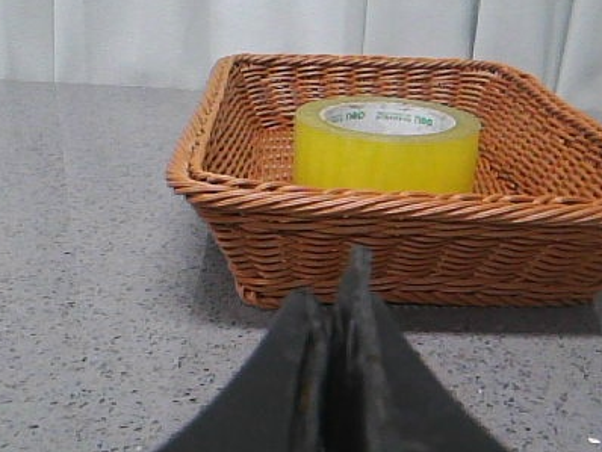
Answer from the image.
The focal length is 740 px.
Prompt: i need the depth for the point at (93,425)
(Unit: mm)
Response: 270 millimeters

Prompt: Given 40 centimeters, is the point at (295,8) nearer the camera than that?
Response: no

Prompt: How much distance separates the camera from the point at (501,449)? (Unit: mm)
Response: 75 millimeters

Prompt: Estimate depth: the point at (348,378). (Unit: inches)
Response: 3.9 inches

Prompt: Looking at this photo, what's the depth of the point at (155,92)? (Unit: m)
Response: 0.760 meters

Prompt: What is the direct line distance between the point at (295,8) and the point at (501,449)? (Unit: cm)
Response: 71.9 centimeters

